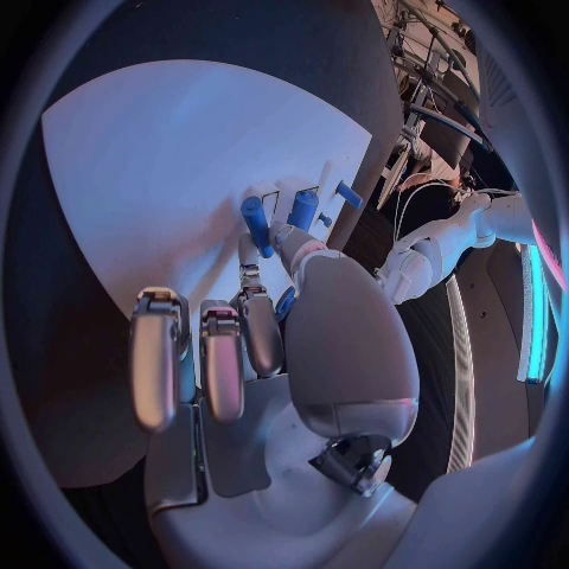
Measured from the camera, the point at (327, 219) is 22.3cm away.
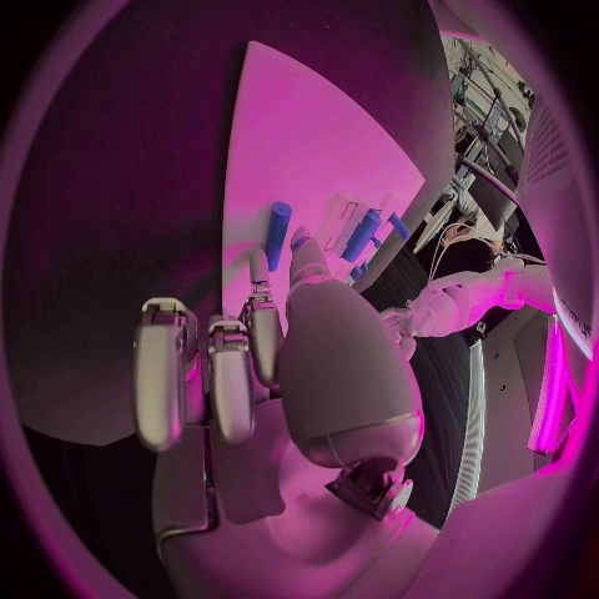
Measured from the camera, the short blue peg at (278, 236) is 11.9cm away.
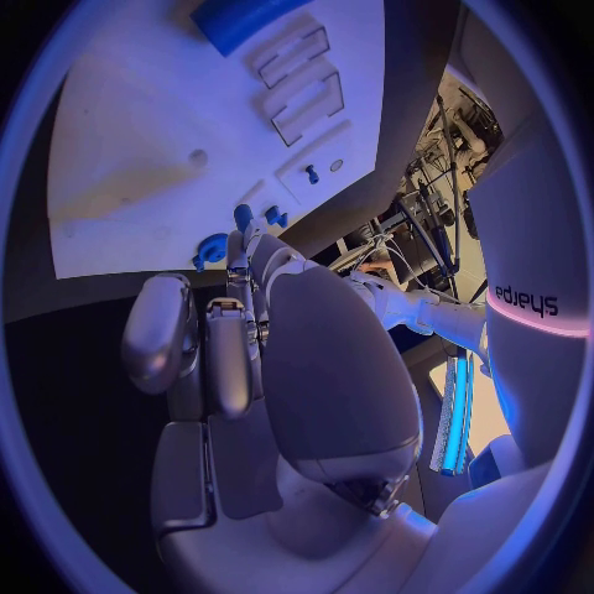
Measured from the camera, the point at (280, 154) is 17.1cm away.
